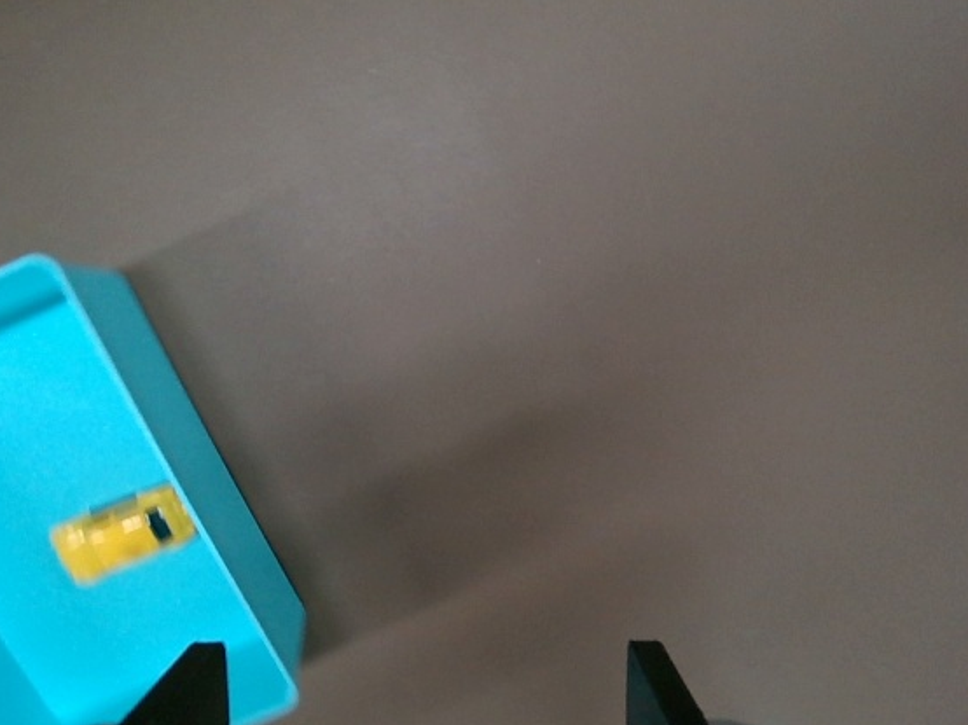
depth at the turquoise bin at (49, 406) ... 19 in
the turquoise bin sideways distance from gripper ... 12 in left
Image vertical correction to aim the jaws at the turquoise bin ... Up
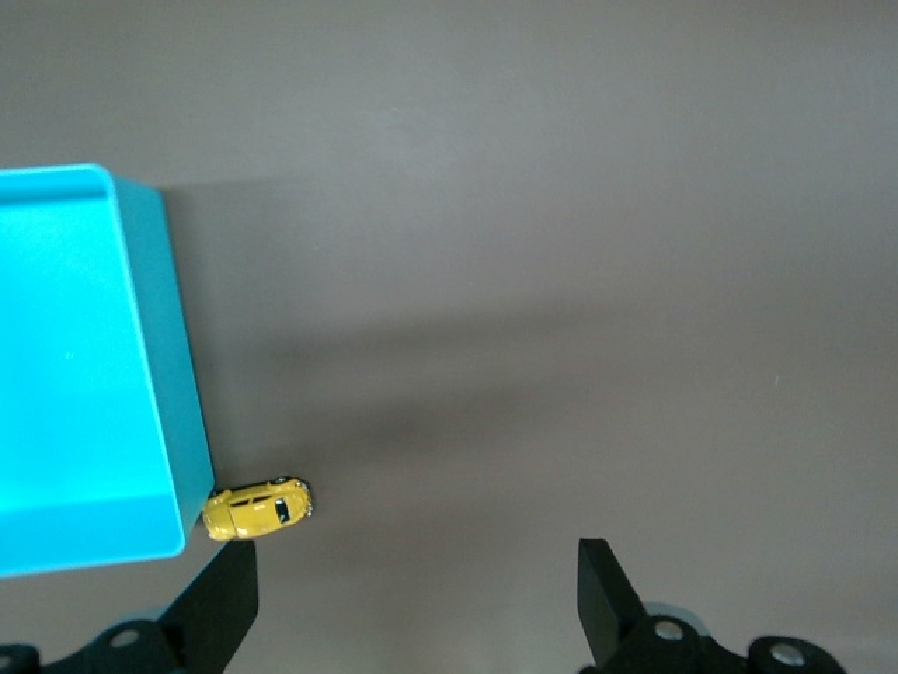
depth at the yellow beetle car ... 21 in
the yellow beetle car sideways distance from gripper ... 7 in left
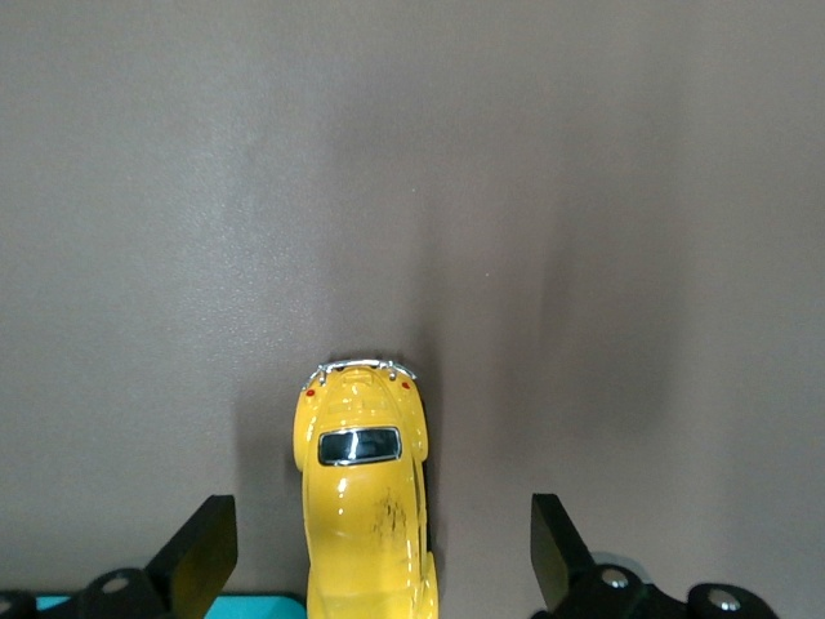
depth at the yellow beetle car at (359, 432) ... 6 in
